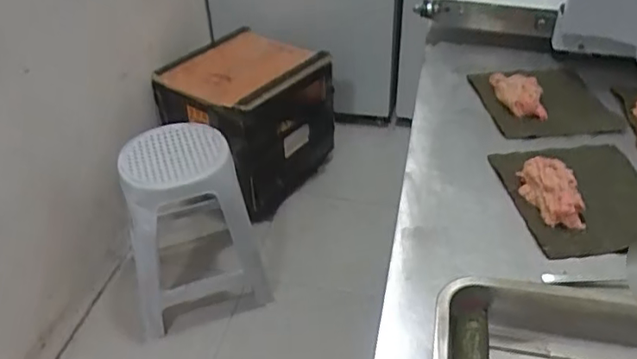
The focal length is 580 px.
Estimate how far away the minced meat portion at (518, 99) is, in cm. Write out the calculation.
Opposite edges: (490, 75), (547, 118)
True size ≈ 10.9 cm
Size in pixels = sqrt((547 - 490)^2 + (118 - 75)^2) = 71 px
Distance = focal length * true size / size in pixels = 580 * 10.9 / 71 = 89.0 cm
